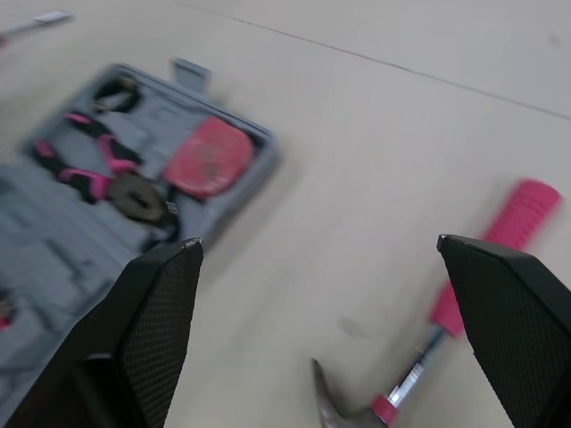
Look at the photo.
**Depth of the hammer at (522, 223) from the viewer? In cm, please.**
Approximately 18.8 cm.

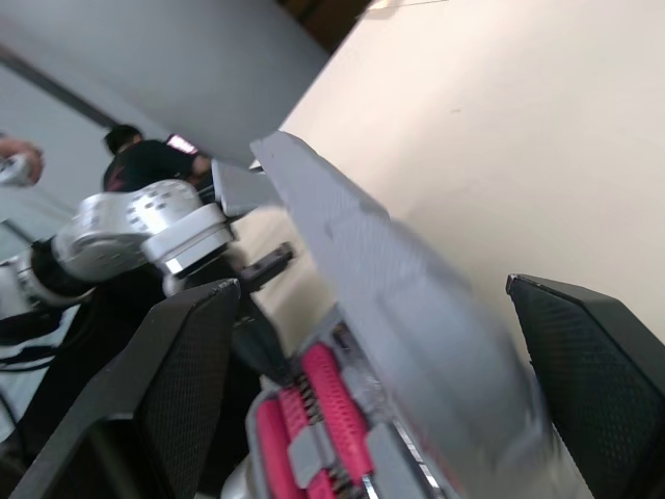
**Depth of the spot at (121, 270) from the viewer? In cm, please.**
Approximately 36.2 cm.

